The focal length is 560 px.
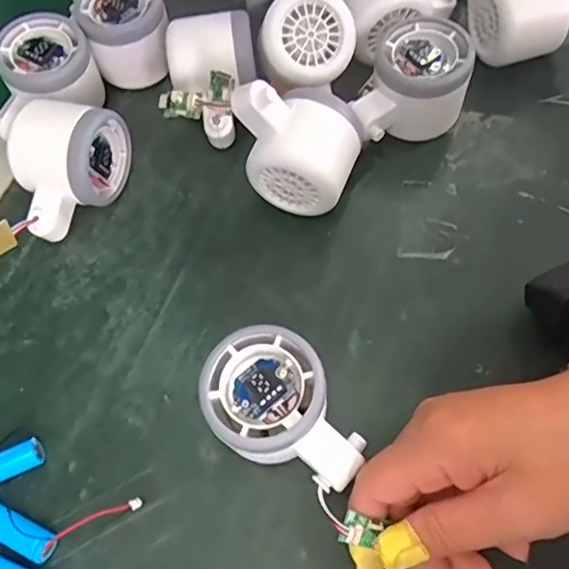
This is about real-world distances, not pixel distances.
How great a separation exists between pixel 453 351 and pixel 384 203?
0.339 ft

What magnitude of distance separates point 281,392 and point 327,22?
0.747 ft

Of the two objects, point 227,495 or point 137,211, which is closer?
point 227,495

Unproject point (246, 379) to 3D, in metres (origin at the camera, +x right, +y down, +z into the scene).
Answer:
(-0.018, 0.045, 0.264)

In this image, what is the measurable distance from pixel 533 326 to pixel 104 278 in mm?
252

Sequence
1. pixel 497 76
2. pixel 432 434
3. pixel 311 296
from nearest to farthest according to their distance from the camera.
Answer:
pixel 432 434
pixel 311 296
pixel 497 76

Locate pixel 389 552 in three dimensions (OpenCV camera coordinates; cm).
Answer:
(4.4, 11.3, 23.6)

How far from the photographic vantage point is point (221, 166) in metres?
0.373

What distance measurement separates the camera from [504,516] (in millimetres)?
216

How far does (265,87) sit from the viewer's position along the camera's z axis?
0.974 feet

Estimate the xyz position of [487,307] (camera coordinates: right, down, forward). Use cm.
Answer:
(11.5, 1.3, 31.4)

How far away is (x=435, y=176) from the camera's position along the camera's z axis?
0.360 meters

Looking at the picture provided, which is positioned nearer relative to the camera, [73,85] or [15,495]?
[15,495]

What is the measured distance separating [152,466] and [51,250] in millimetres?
154

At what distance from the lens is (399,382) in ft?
1.015

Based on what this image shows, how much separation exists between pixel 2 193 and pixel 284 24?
0.691 ft

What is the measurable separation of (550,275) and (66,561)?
28.6 centimetres

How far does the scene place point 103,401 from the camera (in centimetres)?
31.1

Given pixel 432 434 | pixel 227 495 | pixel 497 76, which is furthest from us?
pixel 497 76

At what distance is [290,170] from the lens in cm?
31.3

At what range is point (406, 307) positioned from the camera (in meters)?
0.323

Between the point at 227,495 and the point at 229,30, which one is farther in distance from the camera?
the point at 229,30

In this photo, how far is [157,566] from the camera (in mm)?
278
